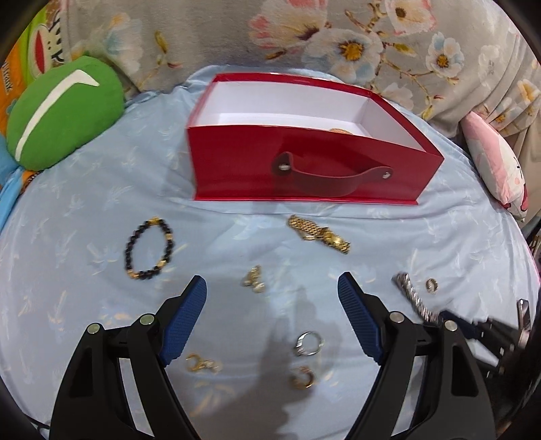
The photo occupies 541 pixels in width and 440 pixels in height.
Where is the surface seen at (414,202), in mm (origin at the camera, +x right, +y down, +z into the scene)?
(226, -27, 271)

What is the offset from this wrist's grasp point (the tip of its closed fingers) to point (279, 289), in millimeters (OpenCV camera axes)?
(8, 25, 43)

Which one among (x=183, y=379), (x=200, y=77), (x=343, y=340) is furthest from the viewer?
(x=200, y=77)

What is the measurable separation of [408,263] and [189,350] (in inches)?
9.37

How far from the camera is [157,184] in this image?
0.238 meters

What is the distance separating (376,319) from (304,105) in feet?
1.354

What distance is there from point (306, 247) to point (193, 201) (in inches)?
5.28

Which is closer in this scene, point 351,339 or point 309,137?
point 351,339

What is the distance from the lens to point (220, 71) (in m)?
0.389

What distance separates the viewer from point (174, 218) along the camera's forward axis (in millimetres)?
208

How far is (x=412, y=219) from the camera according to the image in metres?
0.242

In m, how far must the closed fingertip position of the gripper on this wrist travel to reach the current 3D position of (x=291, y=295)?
0.053

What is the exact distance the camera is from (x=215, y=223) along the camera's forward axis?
0.209m

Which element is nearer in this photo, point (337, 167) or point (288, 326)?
point (288, 326)

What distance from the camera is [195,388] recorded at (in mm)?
111

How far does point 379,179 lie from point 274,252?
15.7 centimetres

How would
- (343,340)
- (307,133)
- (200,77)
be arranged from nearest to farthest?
(343,340) < (307,133) < (200,77)

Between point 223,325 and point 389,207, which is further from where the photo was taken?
point 389,207

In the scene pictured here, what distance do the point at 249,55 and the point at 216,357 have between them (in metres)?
0.578

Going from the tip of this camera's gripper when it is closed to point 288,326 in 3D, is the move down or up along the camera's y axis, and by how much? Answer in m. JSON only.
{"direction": "down", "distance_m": 0.052}

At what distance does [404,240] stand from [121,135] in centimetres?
50.1

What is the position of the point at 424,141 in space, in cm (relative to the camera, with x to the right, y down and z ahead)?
(23.8, -12.1, 24.1)

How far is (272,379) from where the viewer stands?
123 mm

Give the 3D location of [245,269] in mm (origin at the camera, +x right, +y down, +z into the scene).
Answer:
(-23, 44, 182)

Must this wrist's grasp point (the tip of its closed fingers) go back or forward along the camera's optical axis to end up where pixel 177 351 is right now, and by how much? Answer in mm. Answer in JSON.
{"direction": "back", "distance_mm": 64}

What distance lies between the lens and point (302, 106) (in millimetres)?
378

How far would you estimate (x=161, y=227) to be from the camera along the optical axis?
199 mm
